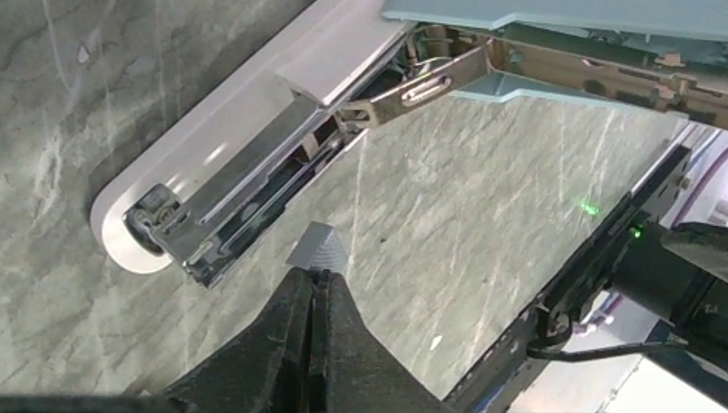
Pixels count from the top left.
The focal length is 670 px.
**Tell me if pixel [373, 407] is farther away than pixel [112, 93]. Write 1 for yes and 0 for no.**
0

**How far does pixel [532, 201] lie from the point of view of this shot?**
Roughly 14.8 in

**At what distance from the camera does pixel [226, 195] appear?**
Roughly 6.3 in

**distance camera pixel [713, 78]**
Roughly 5.9 in

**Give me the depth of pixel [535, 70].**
Roughly 6.7 in

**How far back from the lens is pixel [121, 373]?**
Roughly 7.9 in

